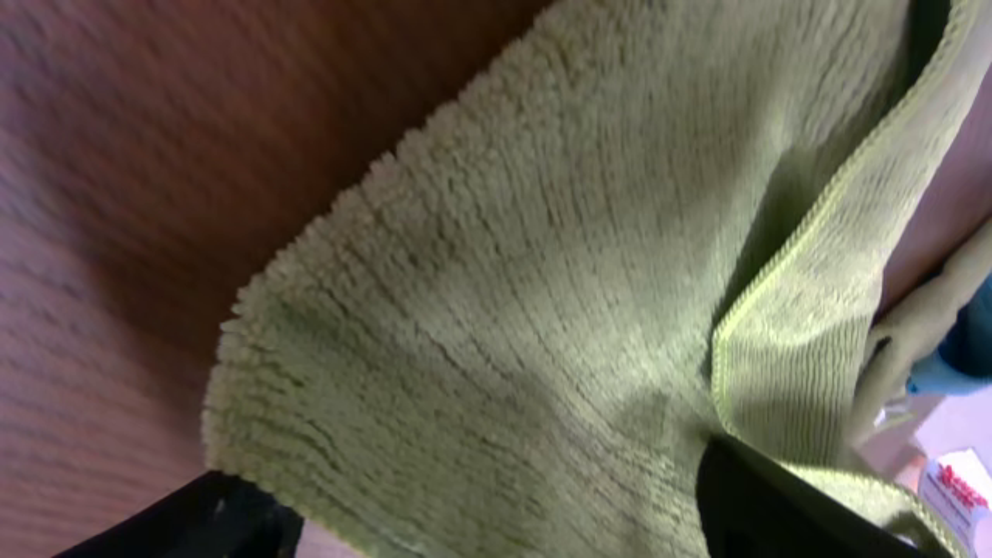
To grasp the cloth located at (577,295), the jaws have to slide right.
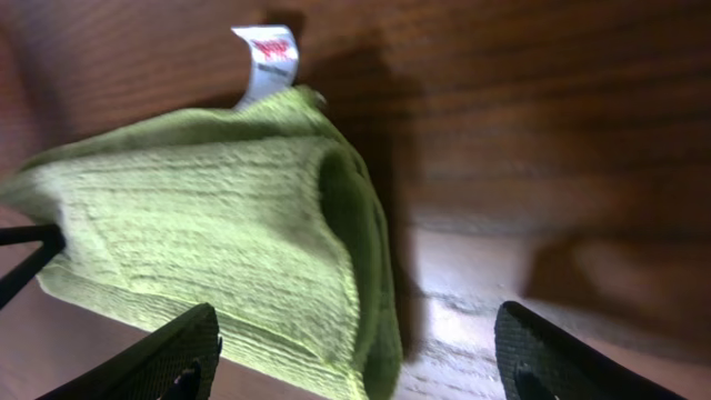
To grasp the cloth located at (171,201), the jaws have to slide left.
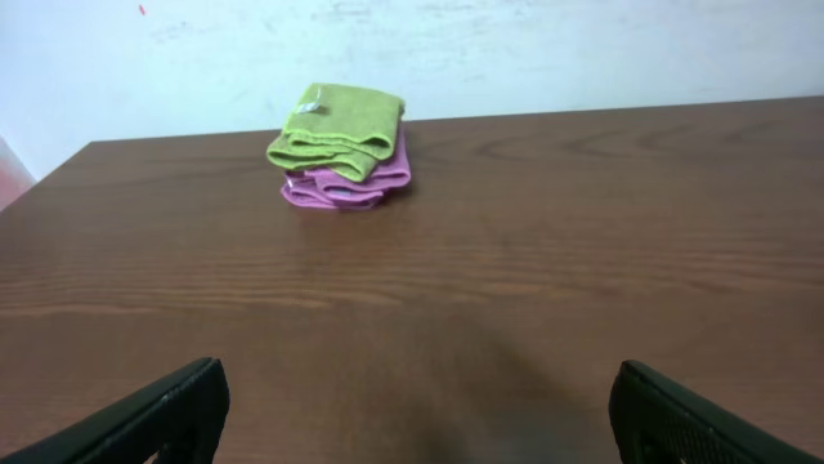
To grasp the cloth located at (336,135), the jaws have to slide left.
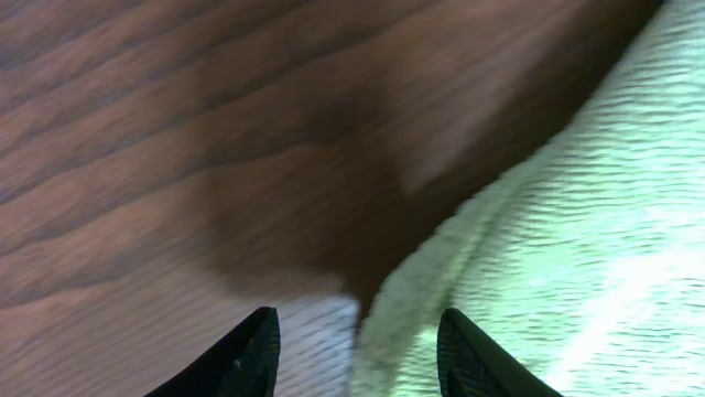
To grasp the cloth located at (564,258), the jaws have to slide right.
